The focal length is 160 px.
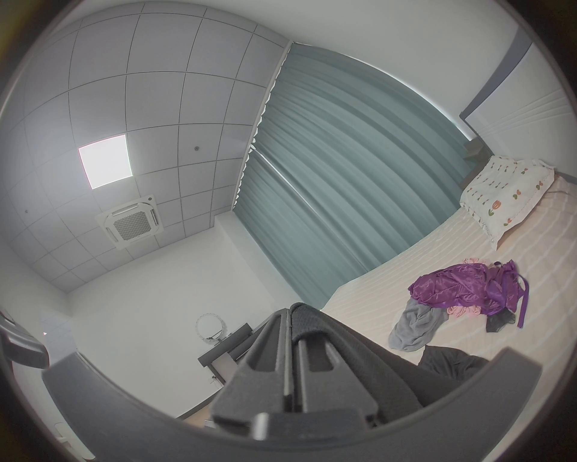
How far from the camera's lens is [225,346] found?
1.958m

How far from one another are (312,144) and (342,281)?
1.860 meters

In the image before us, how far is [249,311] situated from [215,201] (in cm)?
223.8

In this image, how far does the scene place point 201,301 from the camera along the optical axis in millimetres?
2481

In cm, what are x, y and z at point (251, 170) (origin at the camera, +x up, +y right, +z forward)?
(107.3, -64.4, 258.8)

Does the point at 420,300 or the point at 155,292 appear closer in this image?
the point at 420,300

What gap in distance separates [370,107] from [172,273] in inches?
151.65

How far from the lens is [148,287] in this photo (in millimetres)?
2153

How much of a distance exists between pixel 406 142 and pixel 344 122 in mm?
643

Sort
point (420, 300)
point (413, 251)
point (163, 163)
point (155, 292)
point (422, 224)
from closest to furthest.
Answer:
1. point (420, 300)
2. point (413, 251)
3. point (422, 224)
4. point (163, 163)
5. point (155, 292)

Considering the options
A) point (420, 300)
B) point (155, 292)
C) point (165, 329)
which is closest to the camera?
point (420, 300)

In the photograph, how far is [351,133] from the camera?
1.359 meters

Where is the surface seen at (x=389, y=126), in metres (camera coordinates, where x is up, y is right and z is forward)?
(0.967, 0.931, 1.105)

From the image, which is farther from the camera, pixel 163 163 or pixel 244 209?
pixel 244 209

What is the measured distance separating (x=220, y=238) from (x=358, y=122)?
3.273m

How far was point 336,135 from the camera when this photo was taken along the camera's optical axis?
1.468m

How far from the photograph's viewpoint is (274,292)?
285.5 centimetres

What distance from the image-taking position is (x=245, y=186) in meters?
2.896

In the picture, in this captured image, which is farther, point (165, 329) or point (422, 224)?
point (165, 329)

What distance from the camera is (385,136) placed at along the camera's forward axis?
116.8cm

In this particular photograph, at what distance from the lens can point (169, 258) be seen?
2626mm

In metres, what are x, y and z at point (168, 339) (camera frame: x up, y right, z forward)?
(-1.813, -2.012, 1.871)

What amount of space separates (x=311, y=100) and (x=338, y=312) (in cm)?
220.1
